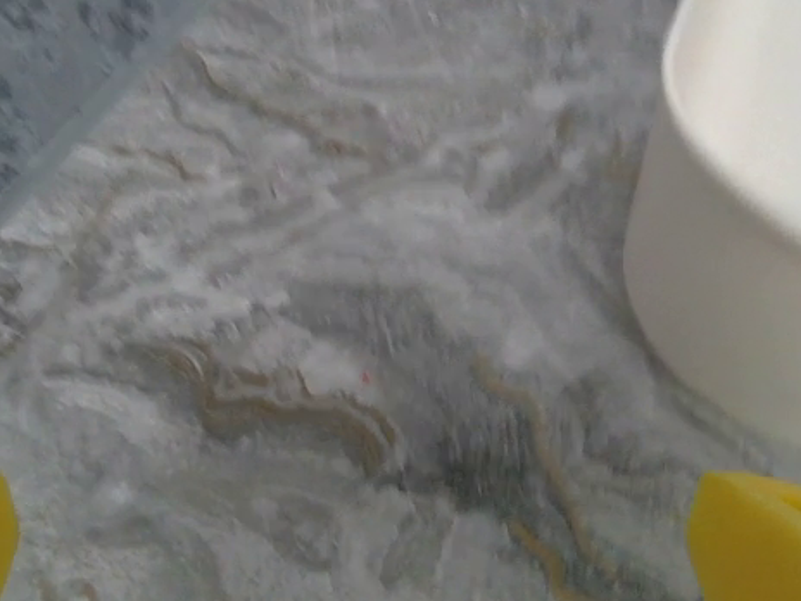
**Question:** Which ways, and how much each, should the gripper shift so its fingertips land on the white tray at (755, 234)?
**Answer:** right 2.7 inches, then up 1.0 inches, then forward 1.4 inches

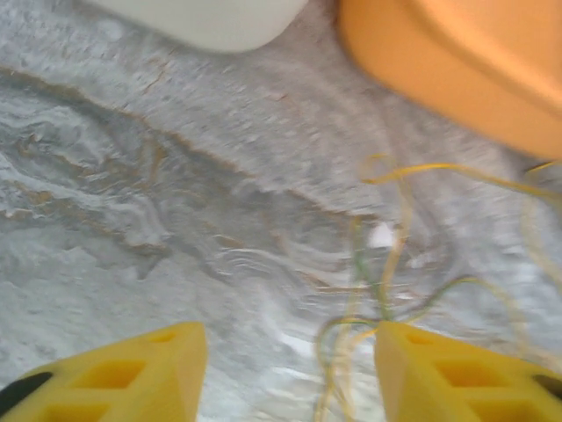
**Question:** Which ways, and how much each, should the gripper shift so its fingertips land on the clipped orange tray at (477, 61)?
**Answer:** right 3.4 inches, then up 2.6 inches, then forward 4.2 inches

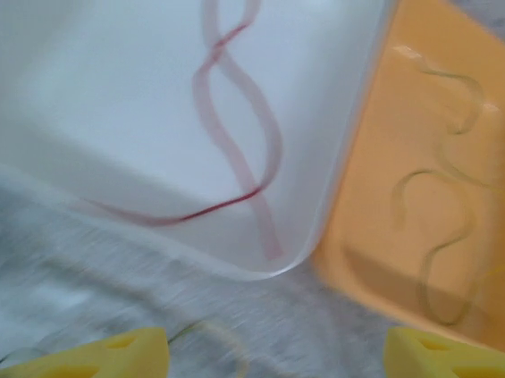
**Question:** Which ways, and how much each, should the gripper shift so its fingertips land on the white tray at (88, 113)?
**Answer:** left 6.1 inches, then up 0.9 inches, then forward 9.0 inches

